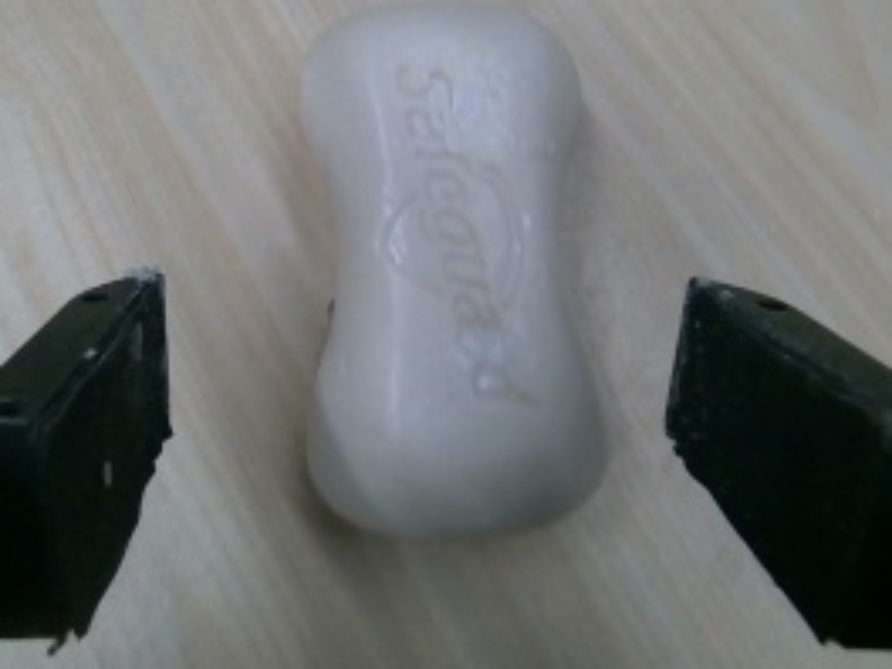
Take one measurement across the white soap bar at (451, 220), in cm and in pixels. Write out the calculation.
Real size ≈ 9.1 cm
Edges: (447, 4), (457, 531)
Size in the image = √((457 - 447)² + (531 - 4)²) = 527 px
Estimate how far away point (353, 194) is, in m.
0.126
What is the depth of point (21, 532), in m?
0.065
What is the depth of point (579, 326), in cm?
14.7
